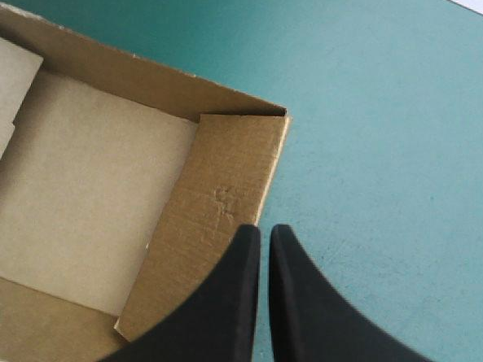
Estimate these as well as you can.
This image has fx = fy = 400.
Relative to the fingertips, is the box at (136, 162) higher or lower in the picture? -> In the picture, the box at (136, 162) appears higher than the fingertips.
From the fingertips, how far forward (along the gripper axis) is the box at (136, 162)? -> 22.3 cm from the fingertips.
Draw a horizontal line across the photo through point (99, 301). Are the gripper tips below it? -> No.
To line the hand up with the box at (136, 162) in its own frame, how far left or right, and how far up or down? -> It's 11.0 cm left and 6.4 cm down in the gripper's frame.
